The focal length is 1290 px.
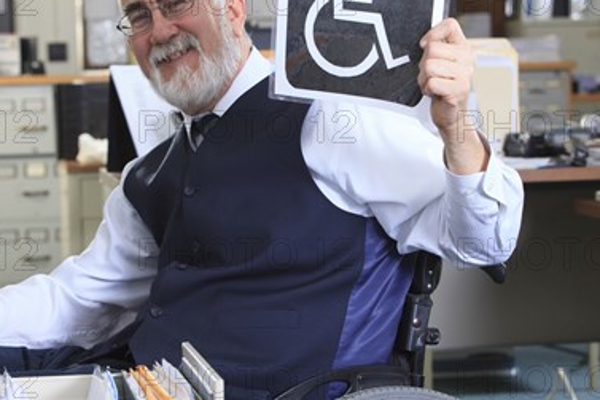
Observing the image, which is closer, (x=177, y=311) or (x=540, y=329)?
(x=177, y=311)

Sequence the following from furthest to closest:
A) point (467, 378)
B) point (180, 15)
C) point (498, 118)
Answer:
1. point (467, 378)
2. point (498, 118)
3. point (180, 15)

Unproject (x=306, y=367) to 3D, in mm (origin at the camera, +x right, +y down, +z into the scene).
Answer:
(9, 228, 1769)

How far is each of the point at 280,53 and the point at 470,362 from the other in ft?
9.54

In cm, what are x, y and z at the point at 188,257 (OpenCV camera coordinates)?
(-17, 9, 195)

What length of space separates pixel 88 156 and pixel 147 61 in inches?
88.5

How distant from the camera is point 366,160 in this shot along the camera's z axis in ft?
5.90

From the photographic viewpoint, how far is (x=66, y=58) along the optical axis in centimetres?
780

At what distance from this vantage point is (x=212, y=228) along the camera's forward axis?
1893 millimetres

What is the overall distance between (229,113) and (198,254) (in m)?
0.23

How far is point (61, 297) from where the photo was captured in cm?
209

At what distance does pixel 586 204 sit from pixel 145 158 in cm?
139

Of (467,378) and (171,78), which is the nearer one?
(171,78)

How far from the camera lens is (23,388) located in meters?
1.50

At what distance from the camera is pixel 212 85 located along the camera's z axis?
201 centimetres

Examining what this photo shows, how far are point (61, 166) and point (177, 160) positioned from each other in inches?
94.7

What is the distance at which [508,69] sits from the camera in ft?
10.9

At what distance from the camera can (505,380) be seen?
4.29m

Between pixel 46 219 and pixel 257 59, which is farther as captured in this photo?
pixel 46 219

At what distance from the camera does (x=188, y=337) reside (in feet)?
6.16

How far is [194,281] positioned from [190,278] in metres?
0.01

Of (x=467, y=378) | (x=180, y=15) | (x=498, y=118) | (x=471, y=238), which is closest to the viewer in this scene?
(x=471, y=238)

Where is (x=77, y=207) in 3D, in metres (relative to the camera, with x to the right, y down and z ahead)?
(-0.72, 0.03, 4.21)
